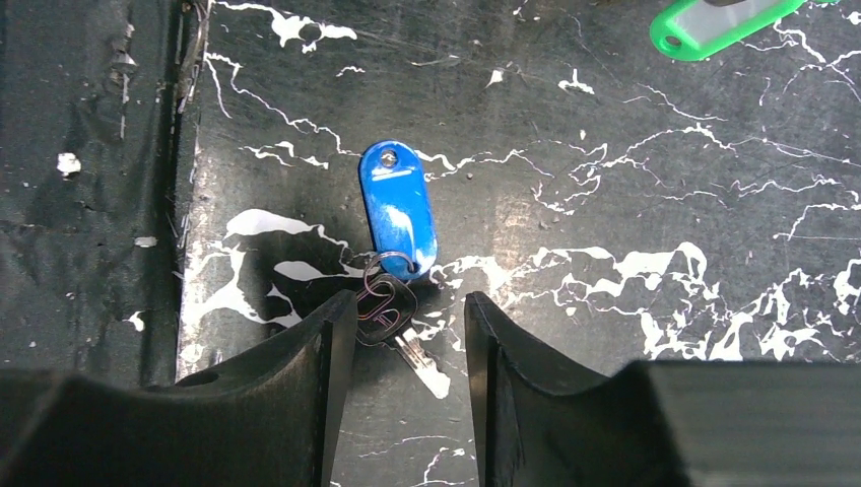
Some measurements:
Operator: In the displayed image, does the green tag at (x=698, y=25) lie down or up relative to the blue tag at (x=390, y=166)?
Robot: Up
Operator: Relative to the green tag at (x=698, y=25), is the gripper positioned on the left or the right in this image?
Robot: Left
Operator: Where is the silver key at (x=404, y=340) vertically in the frame compared to the blue tag at (x=390, y=166), up or down?
Robot: Down
Operator: To get to the green tag at (x=698, y=25) in this view, which way must the silver key slide, left or right?
Robot: Right
Operator: Which way, left or right, should the blue tag at (x=390, y=166) be dragged across the image to reach the green tag at (x=698, y=25)?
Robot: Right
Operator: Would a 10 centimetres advance of the gripper leave its fingertips short of the spot where they're even with the green tag at (x=698, y=25)? Write 1 for yes and 0 for no.
Robot: 0
